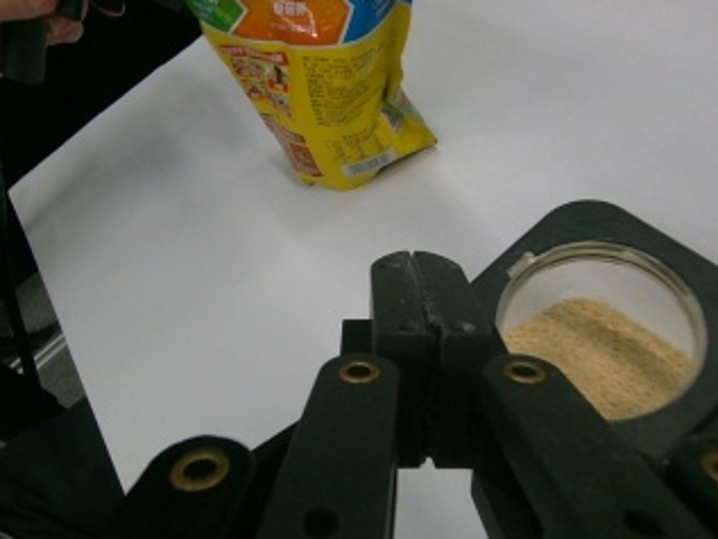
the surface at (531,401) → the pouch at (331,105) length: 21 cm
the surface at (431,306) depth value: 9 cm
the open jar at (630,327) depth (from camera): 21 cm
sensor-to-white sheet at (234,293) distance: 31 cm
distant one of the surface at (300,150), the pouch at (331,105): The surface at (300,150)
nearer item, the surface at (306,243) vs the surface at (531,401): The surface at (531,401)
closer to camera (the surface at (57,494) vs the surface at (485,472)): The surface at (485,472)
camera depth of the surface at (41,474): 33 cm
